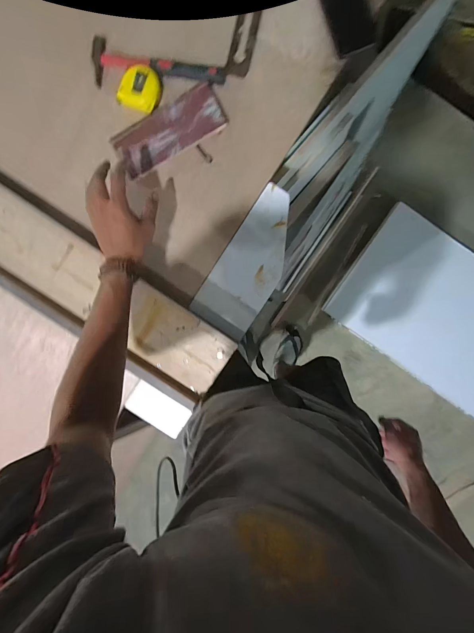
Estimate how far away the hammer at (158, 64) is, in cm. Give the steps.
Edges: (93, 70), (224, 68)
Physical size across the line of sight ~ 22.9 cm
Size in the image = sqrt((224 - 93)**2 + (70 - 68)**2) = 131 px
Focal length ~ 310 px
Distance from the camera = focal length * physical size / size in the image = 310 * 22.9 / 131 = 54.2 cm
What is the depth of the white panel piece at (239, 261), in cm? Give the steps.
Edges: (288, 194), (206, 322)
Physical size across the line of sight ~ 28.5 cm
Size in the image = sqrt((288 - 206)**2 + (322 - 194)**2) = 152 px
Distance from the camera = focal length * physical size / size in the image = 310 * 28.5 / 152 = 58.1 cm
